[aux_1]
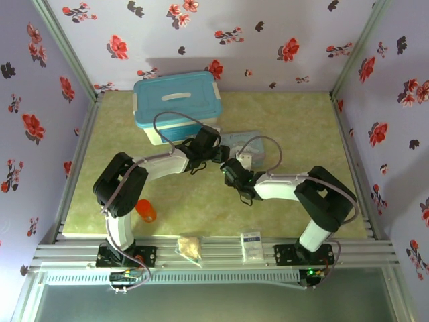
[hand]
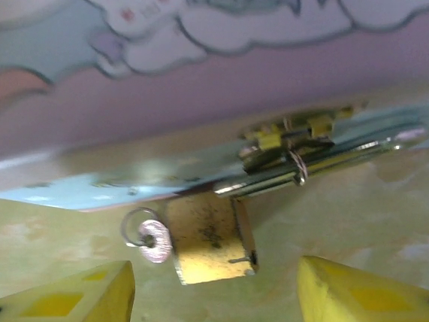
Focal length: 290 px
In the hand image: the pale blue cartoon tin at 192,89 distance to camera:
4.5 centimeters.
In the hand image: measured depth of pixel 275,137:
5.7 centimeters.
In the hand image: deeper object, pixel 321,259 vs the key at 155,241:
The key at 155,241.
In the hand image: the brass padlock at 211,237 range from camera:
9.2 centimeters.
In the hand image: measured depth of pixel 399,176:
10.9 centimeters.
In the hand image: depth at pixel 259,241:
10.9 centimeters.
